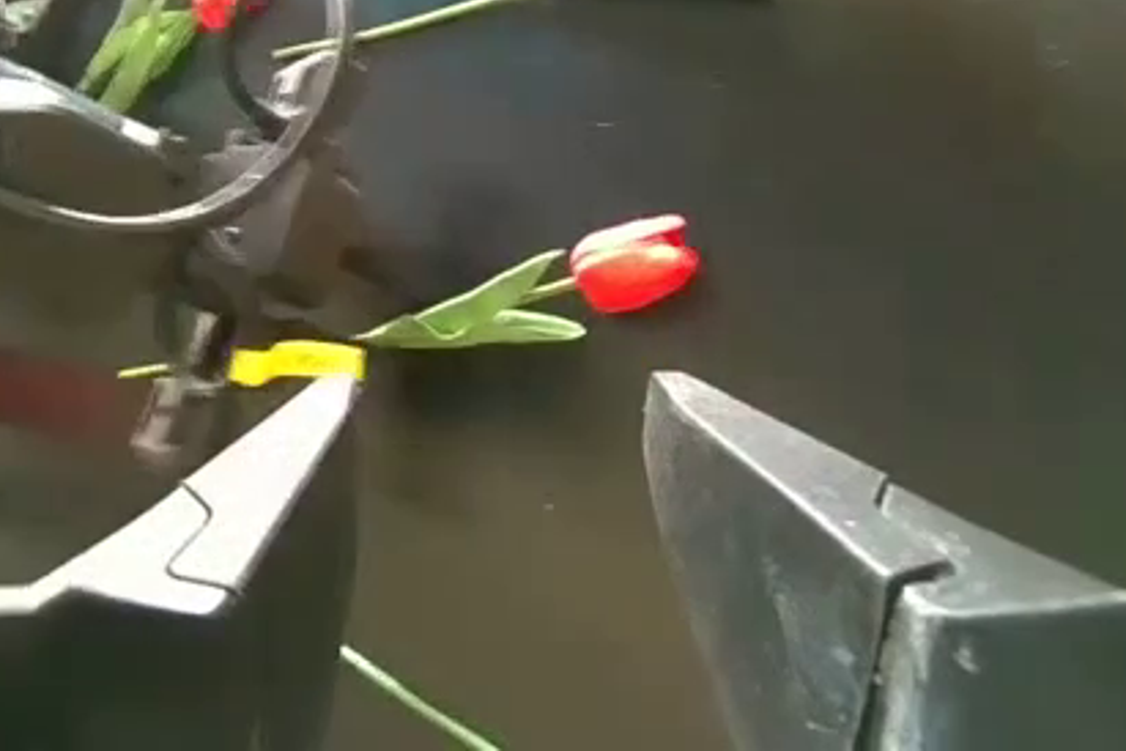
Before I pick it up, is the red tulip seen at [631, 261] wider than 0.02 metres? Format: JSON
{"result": true}

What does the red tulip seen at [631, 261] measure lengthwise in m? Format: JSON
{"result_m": 0.045}

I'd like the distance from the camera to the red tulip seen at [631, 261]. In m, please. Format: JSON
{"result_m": 0.340}

